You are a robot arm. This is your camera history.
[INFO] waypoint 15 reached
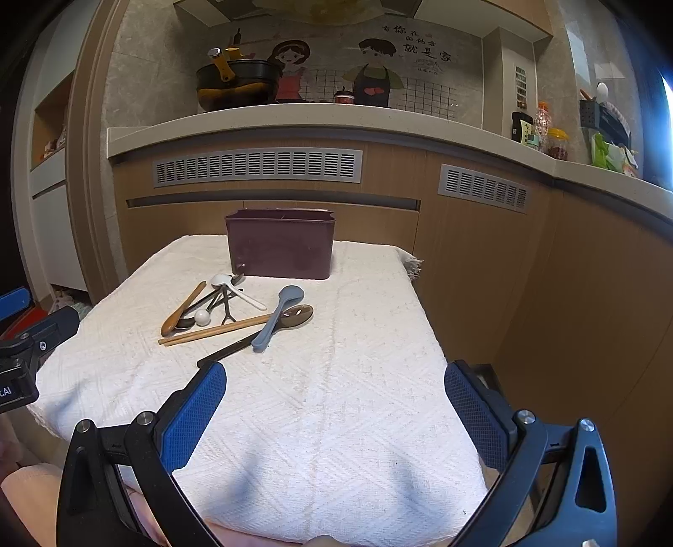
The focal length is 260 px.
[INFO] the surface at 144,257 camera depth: 27.3 inches
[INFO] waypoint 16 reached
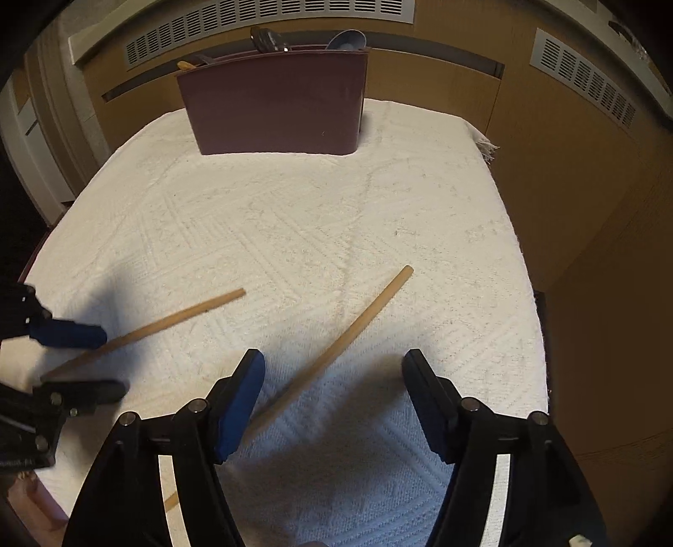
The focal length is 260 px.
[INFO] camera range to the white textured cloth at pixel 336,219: 6.9 inches
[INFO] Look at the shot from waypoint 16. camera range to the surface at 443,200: 7.5 inches
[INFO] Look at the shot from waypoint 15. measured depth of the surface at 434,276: 26.4 inches
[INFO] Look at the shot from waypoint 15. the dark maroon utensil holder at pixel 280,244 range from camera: 16.4 inches
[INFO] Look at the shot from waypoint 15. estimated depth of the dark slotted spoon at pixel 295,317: 12.9 inches
